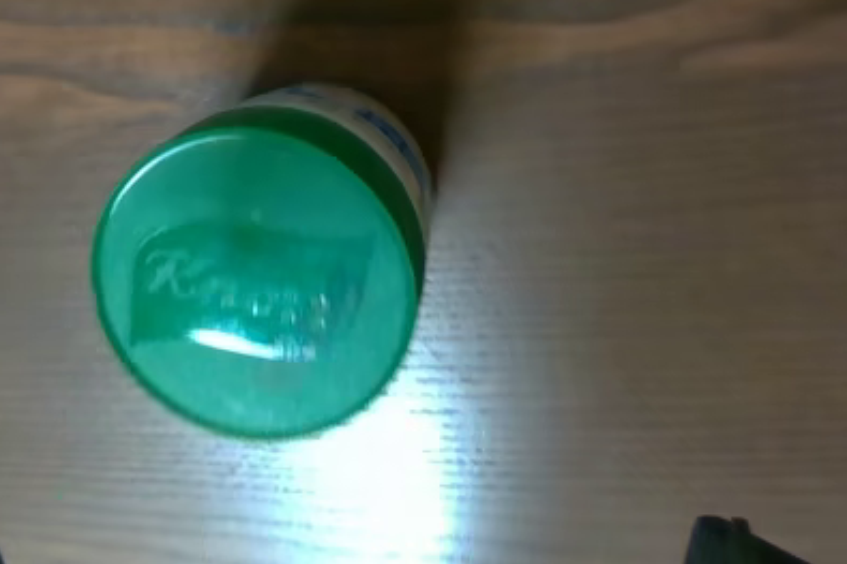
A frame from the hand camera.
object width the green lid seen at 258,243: 6.2 cm
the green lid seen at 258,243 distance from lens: 12.7 cm
